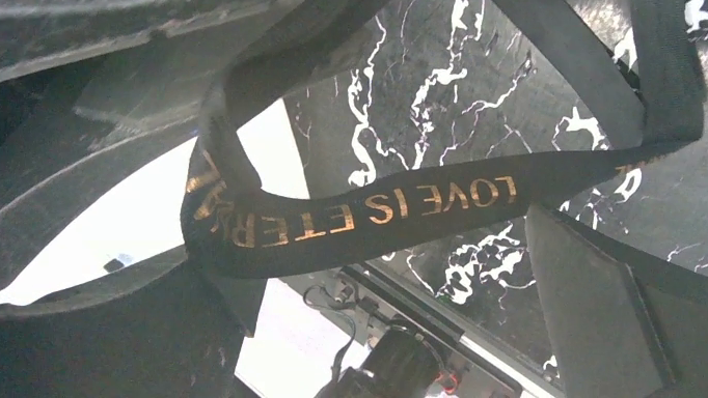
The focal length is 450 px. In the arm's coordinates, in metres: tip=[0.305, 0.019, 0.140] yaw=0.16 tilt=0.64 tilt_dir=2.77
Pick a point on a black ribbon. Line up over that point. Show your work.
Black ribbon: pixel (261, 234)
Where the gripper would land: (529, 79)
Error right in the image ~ -0.012 m
Error up in the image ~ 0.020 m, after correcting for the viewing angle (in raw pixels, the point is below the landing spot)
Image right, in the arm's axes = (cos(yaw), sin(yaw)) = (cos(0.16), sin(0.16)) = (0.987, 0.159)
Image up, in the arm's axes = (-sin(yaw), cos(yaw)) = (-0.159, 0.987)
Move = error right * image right + error up * image up = -0.012 * (0.987, 0.159) + 0.020 * (-0.159, 0.987) = (-0.015, 0.018) m
Target = tip + move = (0.305, 0.019) + (-0.015, 0.018) = (0.290, 0.037) m
Length of the move = sqrt((-0.015)**2 + 0.018**2) = 0.023 m
Already lined up (within 0.02 m)? 0.023 >= 0.02, so no
